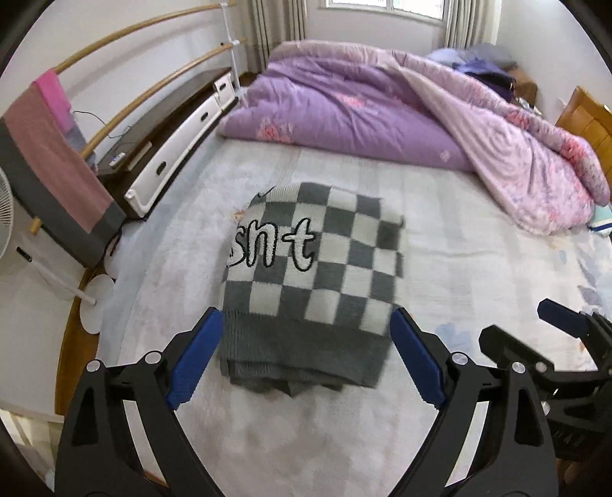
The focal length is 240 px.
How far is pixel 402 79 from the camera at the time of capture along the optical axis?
0.61 m

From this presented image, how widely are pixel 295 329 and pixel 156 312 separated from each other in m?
0.29

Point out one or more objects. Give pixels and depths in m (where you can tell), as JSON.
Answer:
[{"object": "bed", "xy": [497, 268], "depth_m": 0.412}, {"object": "hanging towel", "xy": [50, 161]}]

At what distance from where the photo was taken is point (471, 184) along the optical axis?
1.803 feet

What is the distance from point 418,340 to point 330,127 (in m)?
0.62

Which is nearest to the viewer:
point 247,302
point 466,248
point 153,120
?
point 247,302

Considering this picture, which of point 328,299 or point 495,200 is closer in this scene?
point 328,299

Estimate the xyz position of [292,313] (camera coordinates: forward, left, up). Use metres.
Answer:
(0.321, 0.020, -0.096)

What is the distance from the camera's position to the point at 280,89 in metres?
0.65

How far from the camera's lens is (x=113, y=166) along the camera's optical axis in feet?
2.75

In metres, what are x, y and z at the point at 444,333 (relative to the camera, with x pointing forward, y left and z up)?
(0.355, -0.254, -0.162)

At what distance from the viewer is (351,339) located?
0.996 ft

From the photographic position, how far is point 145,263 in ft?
1.44

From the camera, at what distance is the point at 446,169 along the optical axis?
581 millimetres

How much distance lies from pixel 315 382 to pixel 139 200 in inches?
49.64

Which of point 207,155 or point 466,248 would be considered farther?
point 207,155

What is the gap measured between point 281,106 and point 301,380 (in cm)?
69.6

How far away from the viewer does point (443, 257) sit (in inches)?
17.20
